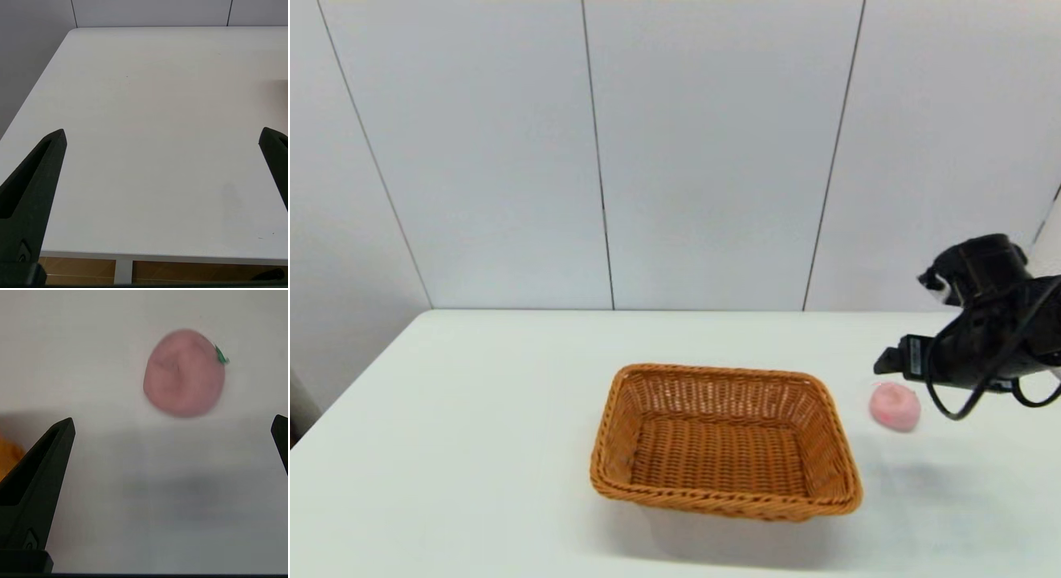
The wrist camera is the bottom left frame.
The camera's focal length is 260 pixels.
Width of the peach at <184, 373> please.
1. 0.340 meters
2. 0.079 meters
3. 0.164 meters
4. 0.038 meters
2. 0.079 meters
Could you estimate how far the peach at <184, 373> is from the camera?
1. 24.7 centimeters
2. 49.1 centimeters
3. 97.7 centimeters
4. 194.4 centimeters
1. 24.7 centimeters
